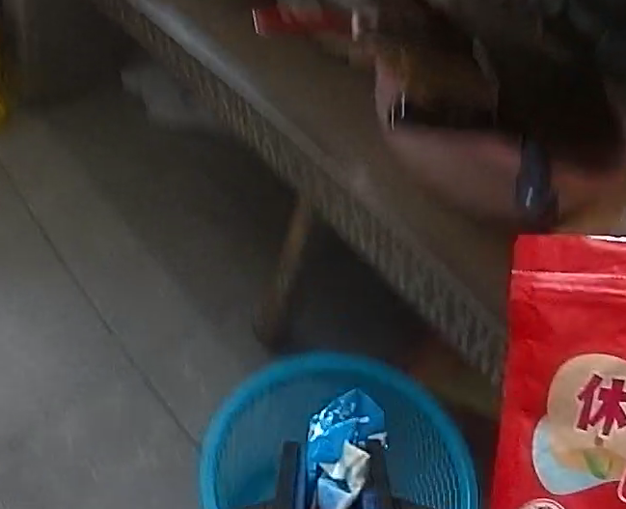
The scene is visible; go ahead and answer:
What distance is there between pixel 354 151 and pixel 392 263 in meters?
0.11

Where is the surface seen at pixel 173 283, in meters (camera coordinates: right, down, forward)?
(-0.193, 0.038, 0.804)

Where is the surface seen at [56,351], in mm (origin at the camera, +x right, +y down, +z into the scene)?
(-327, 117, 698)

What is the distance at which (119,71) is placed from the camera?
1042 mm

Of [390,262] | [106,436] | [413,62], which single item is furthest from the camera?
[106,436]

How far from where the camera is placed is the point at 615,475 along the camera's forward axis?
7.32 inches

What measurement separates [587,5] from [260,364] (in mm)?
587

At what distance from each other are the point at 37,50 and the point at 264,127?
590 millimetres

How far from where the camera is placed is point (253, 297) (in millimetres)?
819

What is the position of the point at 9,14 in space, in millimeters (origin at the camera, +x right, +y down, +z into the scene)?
(-503, -413, 840)

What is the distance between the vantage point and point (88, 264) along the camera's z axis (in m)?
0.79

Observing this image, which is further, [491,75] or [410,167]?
[410,167]

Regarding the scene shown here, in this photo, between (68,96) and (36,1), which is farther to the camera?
(68,96)

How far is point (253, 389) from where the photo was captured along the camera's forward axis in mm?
503

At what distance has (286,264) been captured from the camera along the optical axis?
25.45 inches

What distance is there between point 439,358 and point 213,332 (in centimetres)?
29.7

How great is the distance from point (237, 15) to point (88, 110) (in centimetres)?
48.6

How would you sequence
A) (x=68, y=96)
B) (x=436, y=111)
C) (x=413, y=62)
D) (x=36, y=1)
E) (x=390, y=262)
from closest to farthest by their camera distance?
(x=436, y=111), (x=413, y=62), (x=390, y=262), (x=36, y=1), (x=68, y=96)

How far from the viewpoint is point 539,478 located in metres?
0.21

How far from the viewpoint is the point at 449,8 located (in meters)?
0.53

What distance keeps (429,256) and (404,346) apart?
38.6 cm

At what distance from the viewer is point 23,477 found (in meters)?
0.59

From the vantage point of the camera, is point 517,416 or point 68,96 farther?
point 68,96
